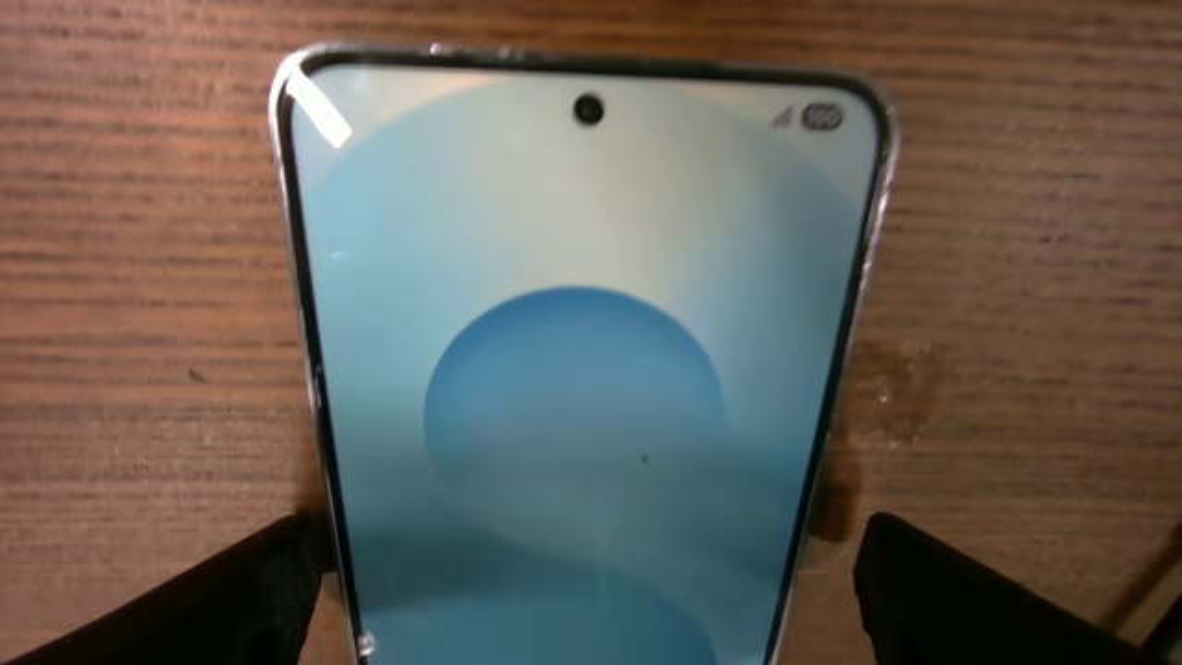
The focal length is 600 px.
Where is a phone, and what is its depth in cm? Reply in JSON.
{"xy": [584, 222], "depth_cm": 7.3}
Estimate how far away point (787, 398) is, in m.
0.09
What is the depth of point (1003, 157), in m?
0.08
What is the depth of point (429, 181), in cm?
7.2
